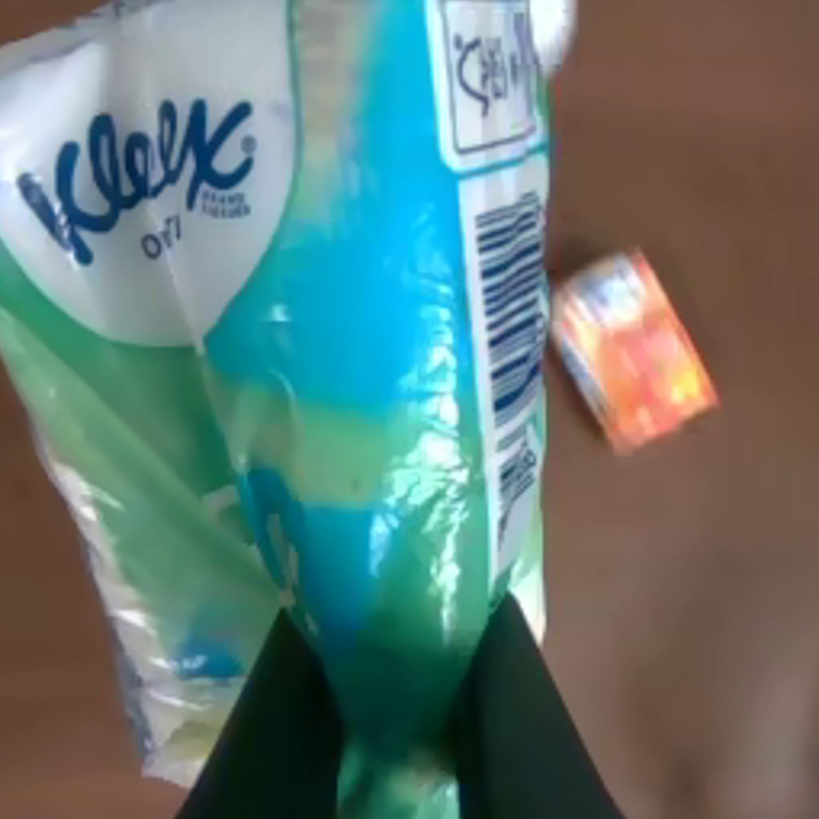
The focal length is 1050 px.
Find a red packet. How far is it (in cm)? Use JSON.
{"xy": [618, 332], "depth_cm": 48.6}
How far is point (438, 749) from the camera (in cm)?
8.5
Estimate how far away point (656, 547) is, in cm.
49.9
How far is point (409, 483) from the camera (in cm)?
8.2
